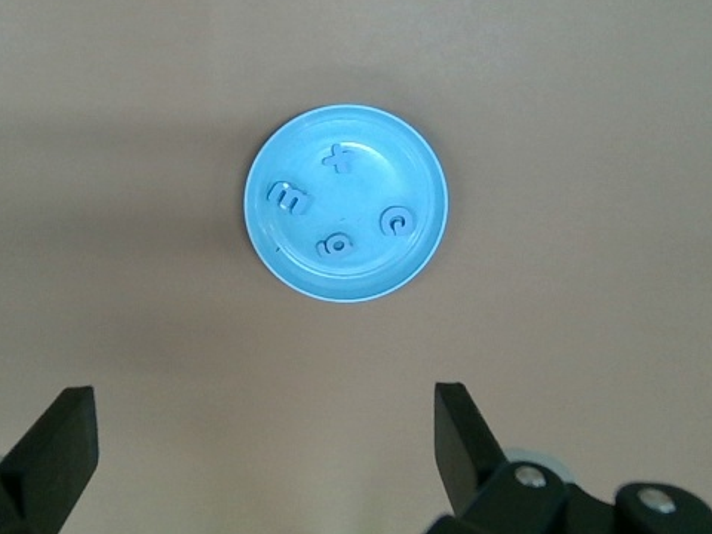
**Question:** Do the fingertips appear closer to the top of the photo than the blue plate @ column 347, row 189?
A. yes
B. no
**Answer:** B.

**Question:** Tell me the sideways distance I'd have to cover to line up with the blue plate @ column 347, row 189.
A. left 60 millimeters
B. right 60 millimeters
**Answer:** B.

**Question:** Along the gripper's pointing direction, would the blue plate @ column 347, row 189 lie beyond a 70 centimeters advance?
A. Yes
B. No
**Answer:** B.

